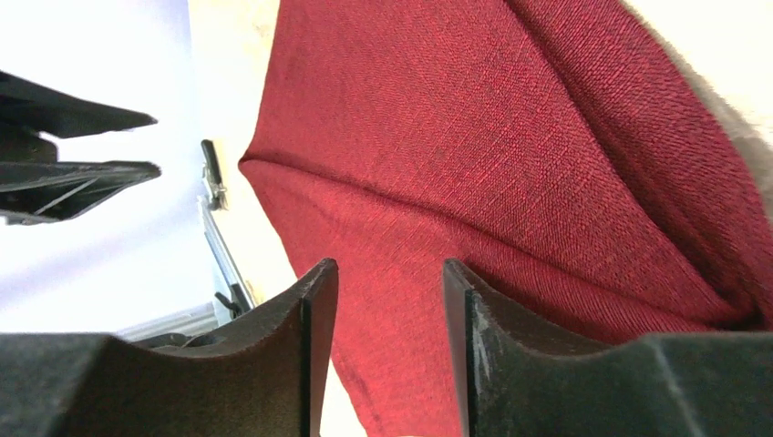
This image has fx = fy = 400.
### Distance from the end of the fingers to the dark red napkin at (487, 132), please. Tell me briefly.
Around 6.0 cm to the dark red napkin.

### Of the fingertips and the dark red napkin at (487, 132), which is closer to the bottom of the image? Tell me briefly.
The fingertips are nearer the bottom of the image than the dark red napkin at (487, 132).

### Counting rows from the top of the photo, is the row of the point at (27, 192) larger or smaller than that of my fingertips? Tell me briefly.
The row number is smaller for the point at (27, 192).

